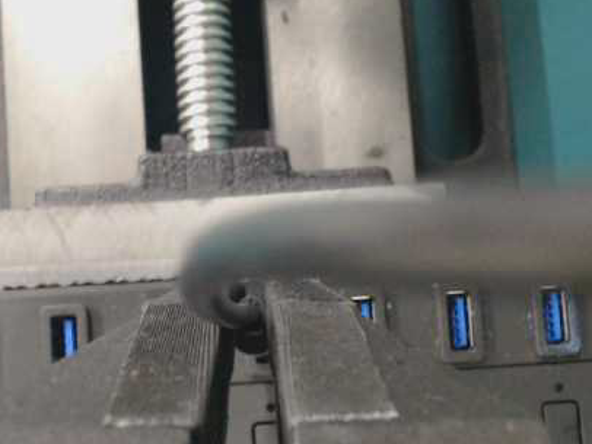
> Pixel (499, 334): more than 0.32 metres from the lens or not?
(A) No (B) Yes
(A) No
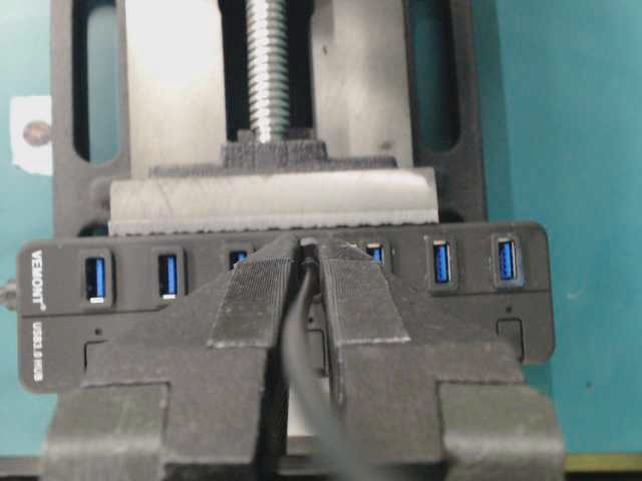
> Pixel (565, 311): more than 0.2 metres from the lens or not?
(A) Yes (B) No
(A) Yes
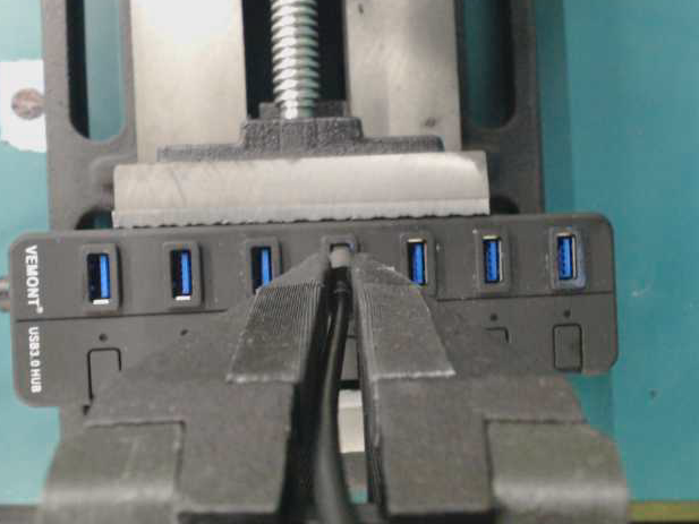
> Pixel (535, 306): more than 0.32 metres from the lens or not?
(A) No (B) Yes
(A) No
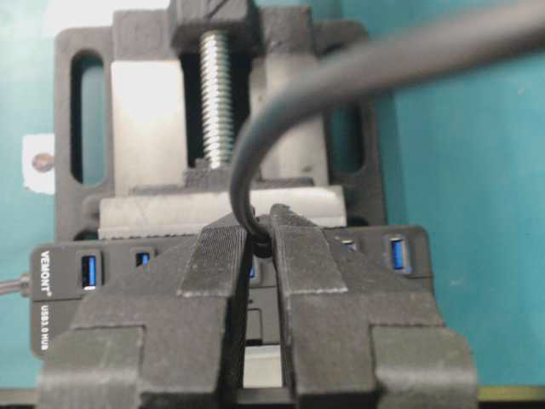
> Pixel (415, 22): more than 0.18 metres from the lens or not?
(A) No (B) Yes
(B) Yes
